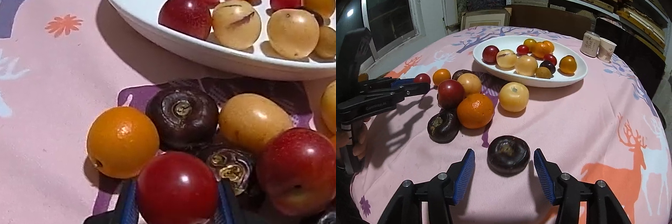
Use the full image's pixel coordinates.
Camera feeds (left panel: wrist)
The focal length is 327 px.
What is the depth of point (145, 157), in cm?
15.9
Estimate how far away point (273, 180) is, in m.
0.13
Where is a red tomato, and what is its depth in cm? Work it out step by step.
Pixel: (177, 192)
Endpoints: (136, 193), (217, 193)
Apparent size = 217 - 136 = 81 px
Physical size ≈ 2.8 cm
Distance from the camera = focal length · physical size / apparent size = 327 · 2.8 / 81 = 11.3 cm
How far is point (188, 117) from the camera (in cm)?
18.1
